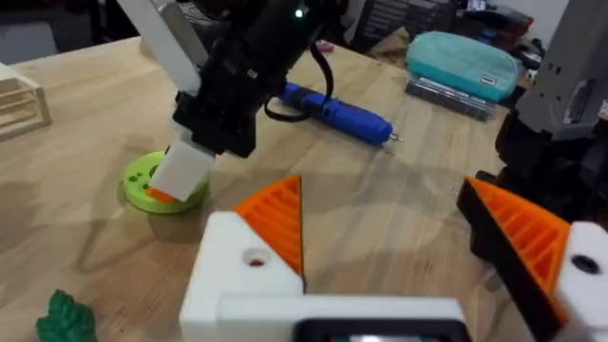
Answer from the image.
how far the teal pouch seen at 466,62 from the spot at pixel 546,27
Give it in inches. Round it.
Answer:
About 54 inches.
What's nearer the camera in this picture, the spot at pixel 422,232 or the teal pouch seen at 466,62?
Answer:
The spot at pixel 422,232, I think.
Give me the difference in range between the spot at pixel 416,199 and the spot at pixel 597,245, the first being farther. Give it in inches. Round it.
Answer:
14 inches behind.
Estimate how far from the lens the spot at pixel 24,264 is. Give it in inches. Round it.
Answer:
It's about 11 inches away.
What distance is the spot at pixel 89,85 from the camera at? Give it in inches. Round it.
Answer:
Depth: 21 inches.
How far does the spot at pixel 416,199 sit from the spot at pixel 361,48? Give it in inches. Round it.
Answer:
Approximately 59 inches.
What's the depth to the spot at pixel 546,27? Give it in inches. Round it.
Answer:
Around 67 inches.
